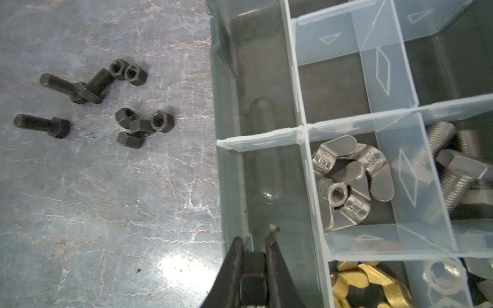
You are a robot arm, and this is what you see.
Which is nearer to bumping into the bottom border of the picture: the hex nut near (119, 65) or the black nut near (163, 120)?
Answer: the black nut
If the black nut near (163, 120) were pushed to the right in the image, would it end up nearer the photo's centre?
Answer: yes
